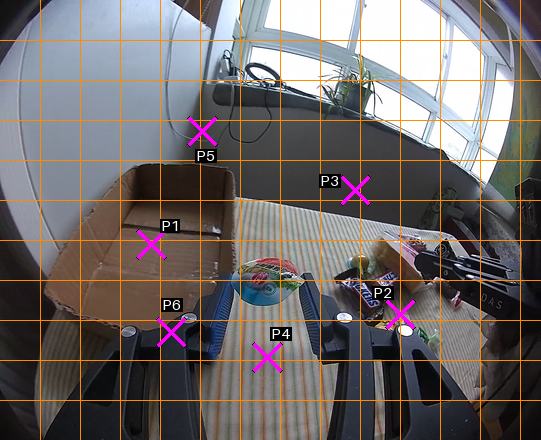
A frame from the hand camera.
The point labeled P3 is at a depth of 78 cm.
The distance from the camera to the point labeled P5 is 65 cm.
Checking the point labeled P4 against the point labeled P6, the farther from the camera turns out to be the point labeled P4.
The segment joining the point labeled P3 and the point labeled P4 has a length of 76 cm.
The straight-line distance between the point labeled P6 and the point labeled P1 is 21 cm.
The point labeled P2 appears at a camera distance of 22 cm.
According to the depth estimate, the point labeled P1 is 24 cm from the camera.
